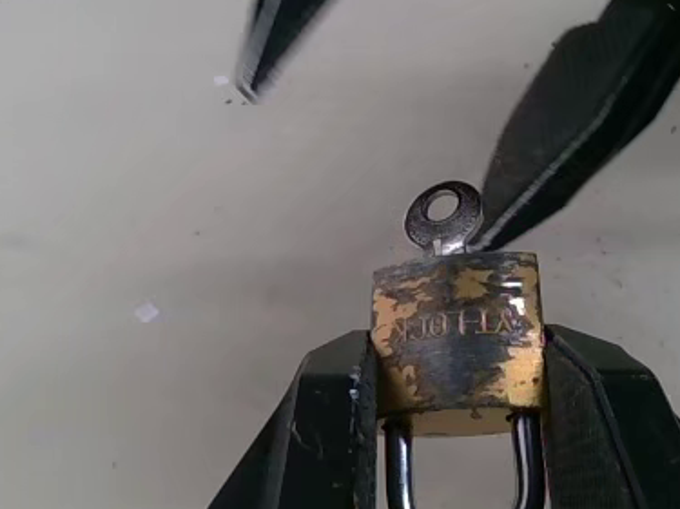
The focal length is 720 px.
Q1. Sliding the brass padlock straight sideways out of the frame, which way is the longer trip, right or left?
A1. left

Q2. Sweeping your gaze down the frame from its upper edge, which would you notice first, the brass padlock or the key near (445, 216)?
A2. the key

